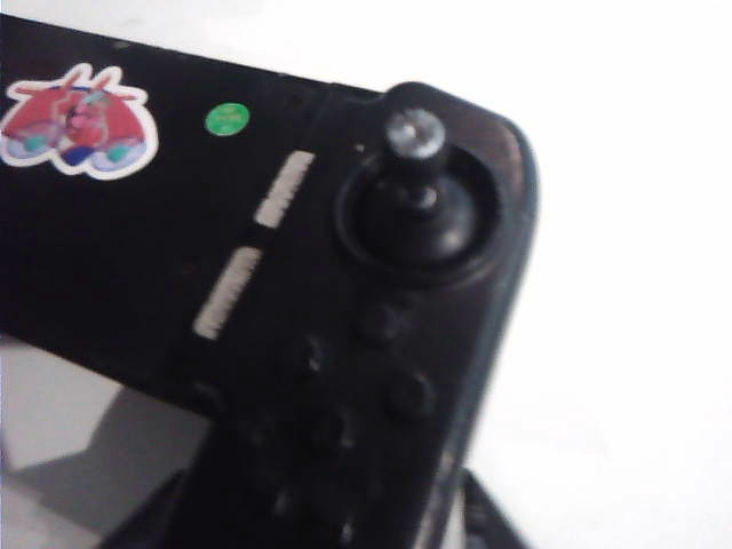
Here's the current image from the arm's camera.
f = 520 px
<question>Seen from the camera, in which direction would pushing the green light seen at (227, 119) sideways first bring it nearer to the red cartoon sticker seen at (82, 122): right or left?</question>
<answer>left</answer>
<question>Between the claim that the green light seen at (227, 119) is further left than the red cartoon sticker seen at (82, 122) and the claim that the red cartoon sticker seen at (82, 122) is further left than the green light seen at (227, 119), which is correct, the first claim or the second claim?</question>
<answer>the second claim</answer>
